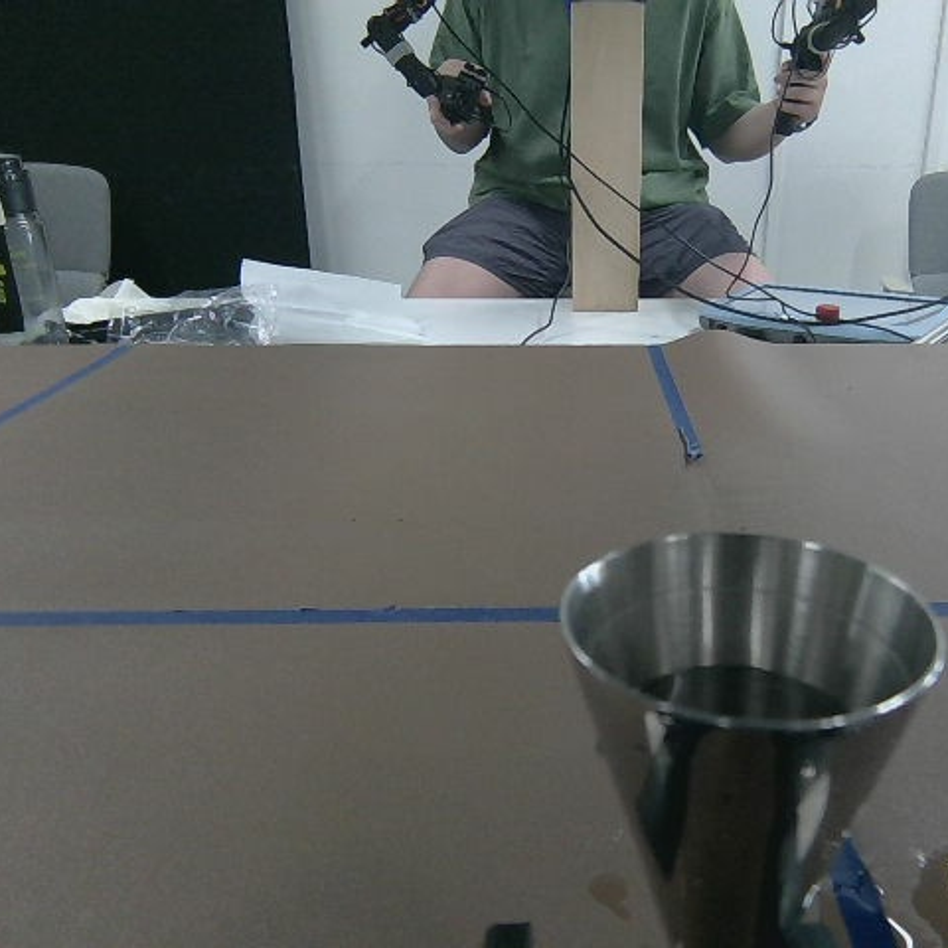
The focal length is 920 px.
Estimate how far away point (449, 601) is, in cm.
35.3
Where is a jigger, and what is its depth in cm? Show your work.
Position in the image: (753, 670)
Endpoints: (720, 533), (825, 865)
Size in pixels = √((825 - 720)² + (865 - 533)²) = 348 px
Physical size ≈ 6.4 cm
Depth = focal length × physical size / size in pixels = 920 × 6.4 / 348 = 16.9 cm
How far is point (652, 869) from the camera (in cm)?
17.3
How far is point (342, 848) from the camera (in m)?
0.236
